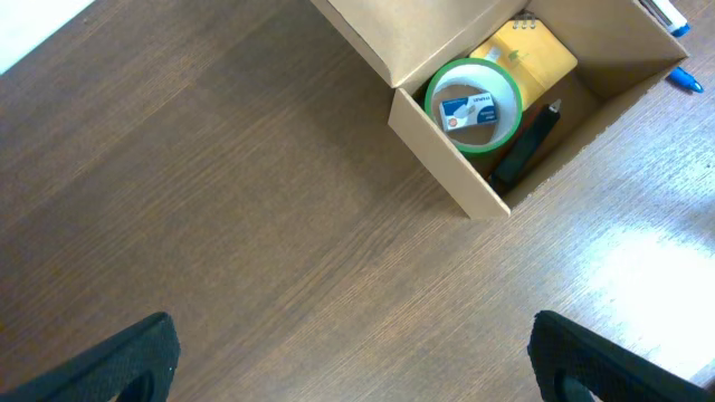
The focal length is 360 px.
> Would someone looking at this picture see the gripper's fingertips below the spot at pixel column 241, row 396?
Nope.
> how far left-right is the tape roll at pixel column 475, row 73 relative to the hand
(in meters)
For the tape roll at pixel column 475, row 73: 0.114 m right.
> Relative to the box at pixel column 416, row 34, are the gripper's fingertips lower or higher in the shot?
In the shot, the gripper's fingertips appear lower than the box at pixel column 416, row 34.
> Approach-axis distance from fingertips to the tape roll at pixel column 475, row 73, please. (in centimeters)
That'd be 30.1 cm.
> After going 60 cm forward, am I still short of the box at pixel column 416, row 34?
nope
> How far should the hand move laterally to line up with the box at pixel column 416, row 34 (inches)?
About 1.8 in right, I think.
